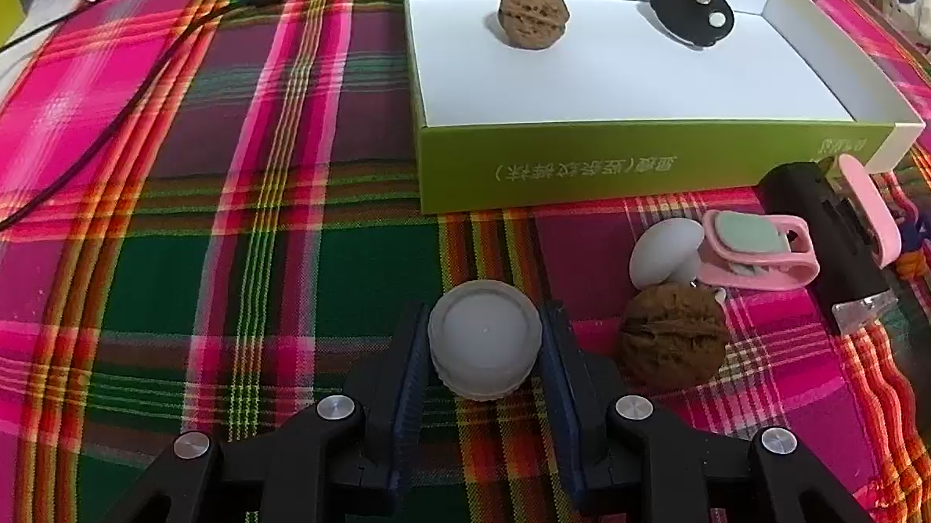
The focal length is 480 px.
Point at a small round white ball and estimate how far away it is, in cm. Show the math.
Position in the image: (483, 338)
Edges: (485, 279), (485, 401)
Size in pixels = 401 − 279 = 122 px
Real size ≈ 3.0 cm
Distance from the camera = focal length × real size ÷ size in pixels = 480 × 3.0 ÷ 122 = 11.8 cm
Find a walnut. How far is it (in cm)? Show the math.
Position in the image: (533, 16)
Edges: (497, 10), (566, 24)
Size in pixels = √((566 − 497)² + (24 − 10)²) = 70 px
Real size ≈ 3.1 cm
Distance from the camera = focal length × real size ÷ size in pixels = 480 × 3.1 ÷ 70 = 21.3 cm
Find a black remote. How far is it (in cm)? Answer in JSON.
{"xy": [691, 9], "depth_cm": 22.3}
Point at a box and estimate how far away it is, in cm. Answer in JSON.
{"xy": [654, 162], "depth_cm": 14.6}
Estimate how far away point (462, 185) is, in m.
0.140
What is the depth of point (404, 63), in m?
0.200
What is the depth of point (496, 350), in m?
0.107
